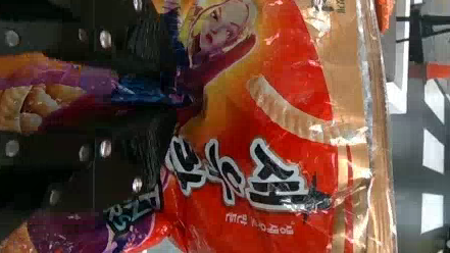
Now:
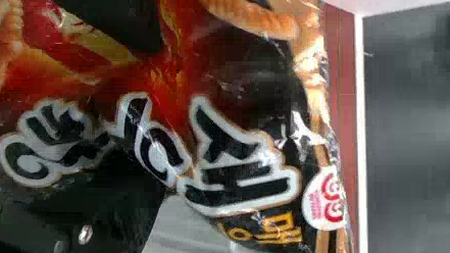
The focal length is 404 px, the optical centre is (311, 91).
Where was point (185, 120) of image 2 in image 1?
moved
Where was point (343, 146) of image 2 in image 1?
hidden
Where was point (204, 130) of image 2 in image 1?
moved
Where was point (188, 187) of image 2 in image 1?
moved
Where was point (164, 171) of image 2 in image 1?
moved
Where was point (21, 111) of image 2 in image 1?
out of view
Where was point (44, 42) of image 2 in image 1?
out of view
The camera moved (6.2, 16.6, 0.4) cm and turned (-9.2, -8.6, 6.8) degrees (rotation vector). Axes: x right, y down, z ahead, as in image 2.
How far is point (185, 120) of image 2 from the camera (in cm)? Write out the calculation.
In image 1: it moved, so can't triangulate
Estimated depth ≈ 14.0 cm
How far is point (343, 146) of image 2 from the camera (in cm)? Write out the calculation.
In image 1: hidden, so can't triangulate
Estimated depth ≈ 230.6 cm
